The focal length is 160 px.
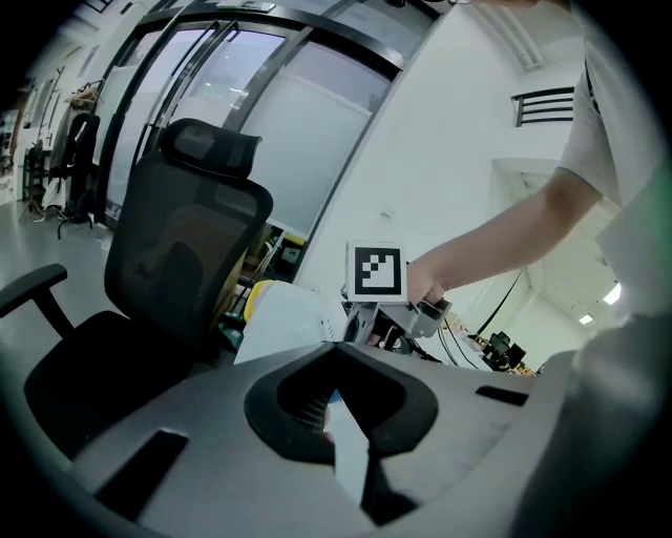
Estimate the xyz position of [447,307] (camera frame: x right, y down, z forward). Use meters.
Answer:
(0.159, 0.057, 0.191)

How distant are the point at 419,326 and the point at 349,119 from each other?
155.2 cm

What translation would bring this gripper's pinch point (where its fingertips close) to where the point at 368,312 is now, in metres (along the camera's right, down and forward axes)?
(0.033, 0.002, 0.076)

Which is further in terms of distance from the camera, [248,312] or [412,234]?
[412,234]

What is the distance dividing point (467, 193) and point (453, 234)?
410mm

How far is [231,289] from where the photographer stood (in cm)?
101.5

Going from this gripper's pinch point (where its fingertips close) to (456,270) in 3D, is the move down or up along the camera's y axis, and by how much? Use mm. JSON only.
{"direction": "up", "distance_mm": 48}

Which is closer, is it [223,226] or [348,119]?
[223,226]

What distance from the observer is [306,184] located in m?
1.189

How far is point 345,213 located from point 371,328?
939mm

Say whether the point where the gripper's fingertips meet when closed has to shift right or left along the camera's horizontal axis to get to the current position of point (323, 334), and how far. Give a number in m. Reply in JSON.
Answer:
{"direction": "left", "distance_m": 0.035}

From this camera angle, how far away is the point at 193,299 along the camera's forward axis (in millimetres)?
337

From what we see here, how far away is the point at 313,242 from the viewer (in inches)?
45.27

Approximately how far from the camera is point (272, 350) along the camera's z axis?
0.273 m

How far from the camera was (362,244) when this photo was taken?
0.168 m

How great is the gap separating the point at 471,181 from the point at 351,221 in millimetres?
1240

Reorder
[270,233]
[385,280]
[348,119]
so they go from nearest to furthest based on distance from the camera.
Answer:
[385,280] < [348,119] < [270,233]

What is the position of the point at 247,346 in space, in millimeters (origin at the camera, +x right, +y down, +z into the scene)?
(-161, 147, 254)

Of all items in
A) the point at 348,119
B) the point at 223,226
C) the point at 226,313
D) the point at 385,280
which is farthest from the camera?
the point at 348,119

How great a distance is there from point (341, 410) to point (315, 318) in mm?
244

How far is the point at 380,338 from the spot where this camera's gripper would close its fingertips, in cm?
9.5

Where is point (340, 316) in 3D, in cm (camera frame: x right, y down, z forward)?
(1.4, 11.5, 35.4)

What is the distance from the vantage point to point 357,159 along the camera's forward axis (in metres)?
0.925

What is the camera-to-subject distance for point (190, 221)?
330 millimetres

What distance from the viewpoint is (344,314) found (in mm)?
364

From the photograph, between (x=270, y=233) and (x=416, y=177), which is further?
(x=270, y=233)

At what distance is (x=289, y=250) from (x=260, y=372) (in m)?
1.974
